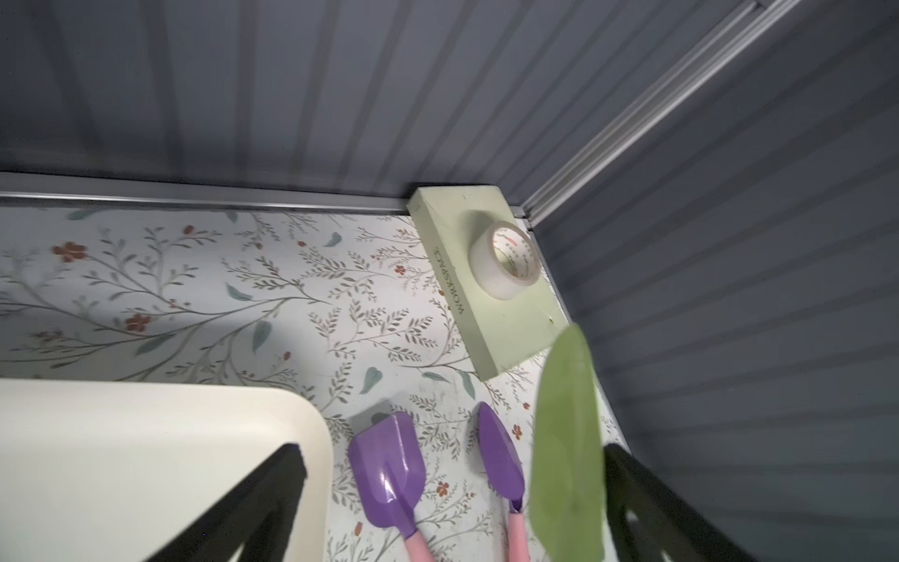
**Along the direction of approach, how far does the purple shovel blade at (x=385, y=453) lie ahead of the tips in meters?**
About 0.140 m.

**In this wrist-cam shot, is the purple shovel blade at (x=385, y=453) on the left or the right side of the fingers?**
Left.

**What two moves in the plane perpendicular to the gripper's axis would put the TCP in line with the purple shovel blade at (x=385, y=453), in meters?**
Left 0.061 m, then down 0.191 m.

